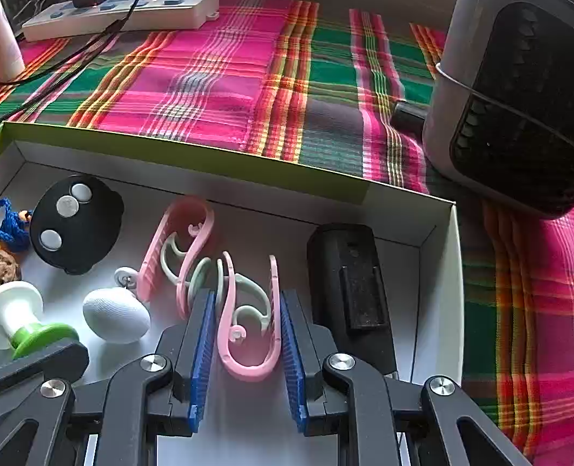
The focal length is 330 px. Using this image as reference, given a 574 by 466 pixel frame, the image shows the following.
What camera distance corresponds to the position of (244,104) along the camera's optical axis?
0.198m

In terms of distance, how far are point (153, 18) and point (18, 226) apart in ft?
0.826

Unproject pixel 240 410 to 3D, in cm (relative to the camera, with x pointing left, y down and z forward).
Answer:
(1.5, 6.5, 10.9)

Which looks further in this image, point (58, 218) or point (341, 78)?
point (341, 78)

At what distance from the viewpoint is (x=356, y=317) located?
0.109 m

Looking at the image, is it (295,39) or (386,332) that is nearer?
(386,332)

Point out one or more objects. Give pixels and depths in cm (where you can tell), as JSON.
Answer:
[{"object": "black block", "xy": [350, 279], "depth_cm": 11.7}, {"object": "grey heater", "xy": [532, 85]}, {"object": "power strip", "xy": [121, 7], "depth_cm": 25.8}, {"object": "pink clip", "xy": [248, 323], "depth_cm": 11.4}]

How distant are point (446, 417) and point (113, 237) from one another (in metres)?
0.140

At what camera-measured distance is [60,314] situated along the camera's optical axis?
4.61 inches

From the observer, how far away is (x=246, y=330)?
11.3cm

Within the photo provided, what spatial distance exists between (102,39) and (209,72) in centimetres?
15.2

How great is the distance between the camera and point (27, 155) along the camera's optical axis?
15.5 centimetres

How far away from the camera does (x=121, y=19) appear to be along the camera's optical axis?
25.9 centimetres

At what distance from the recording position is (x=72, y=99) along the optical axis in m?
0.199

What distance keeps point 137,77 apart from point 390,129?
0.617 feet

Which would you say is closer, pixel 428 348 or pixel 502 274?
pixel 428 348

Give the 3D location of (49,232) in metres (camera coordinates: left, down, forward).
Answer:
(0.102, 0.001, 0.117)

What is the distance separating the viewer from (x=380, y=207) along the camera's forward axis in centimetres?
13.4
